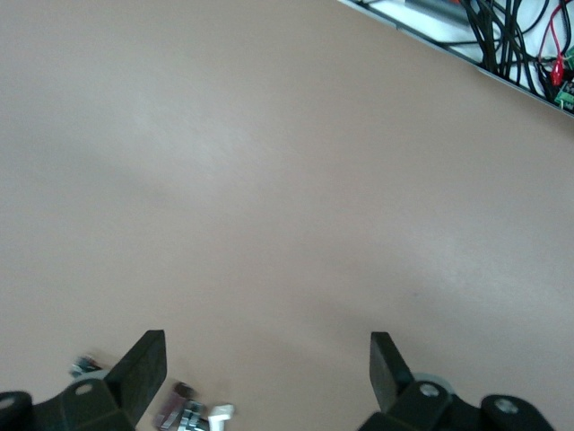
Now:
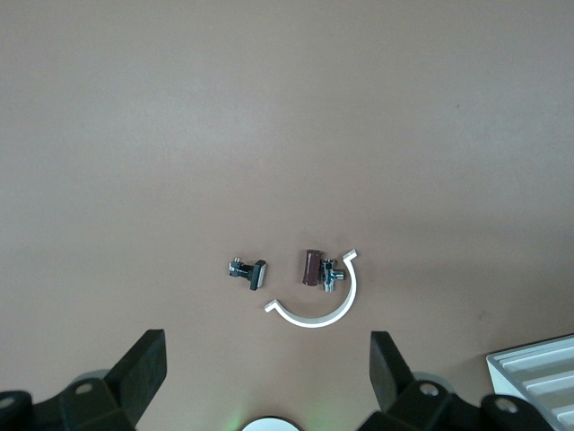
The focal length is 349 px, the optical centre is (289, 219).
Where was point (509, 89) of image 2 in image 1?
[477, 301]
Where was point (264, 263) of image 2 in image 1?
hidden
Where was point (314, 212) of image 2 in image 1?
[204, 341]
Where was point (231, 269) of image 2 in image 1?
[76, 369]
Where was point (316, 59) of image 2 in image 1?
[278, 172]
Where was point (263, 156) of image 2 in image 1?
[172, 252]
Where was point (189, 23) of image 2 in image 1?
[153, 67]
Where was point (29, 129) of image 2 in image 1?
out of view
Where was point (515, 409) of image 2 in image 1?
on the gripper
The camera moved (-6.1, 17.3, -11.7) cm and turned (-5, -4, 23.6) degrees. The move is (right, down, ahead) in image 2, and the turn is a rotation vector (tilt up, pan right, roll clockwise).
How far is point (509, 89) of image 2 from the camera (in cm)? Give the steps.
Match in image 1: (477, 301)
Lens distortion: small
Without the rotation = (477, 301) rotated by (5, 4, -23.6) degrees = (520, 184)
Parallax in y = 184 - 89 = 95 px
Pixels from centre = 184 - 219 = -35 px
Depth = (focal length · move down - pixels from centre · move ahead) / parallax = (349 · 17.3 - (-35) · (-11.7)) / 95 = (6037.7 - 409.5) / 95 = 5628.2 / 95 = 59.2 cm
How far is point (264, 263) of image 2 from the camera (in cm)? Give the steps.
Match in image 1: hidden, so can't triangulate
Estimated depth ≈ 64.5 cm
